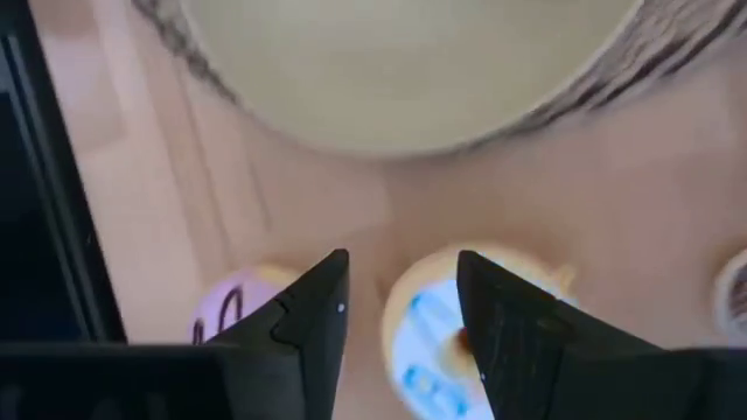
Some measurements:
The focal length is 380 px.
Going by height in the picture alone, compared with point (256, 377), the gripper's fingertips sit higher.
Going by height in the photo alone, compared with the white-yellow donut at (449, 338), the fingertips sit higher.
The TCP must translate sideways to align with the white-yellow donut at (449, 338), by 0.9 in right.
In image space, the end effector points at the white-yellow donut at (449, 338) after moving down.
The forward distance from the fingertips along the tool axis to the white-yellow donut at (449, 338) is 1.5 in.
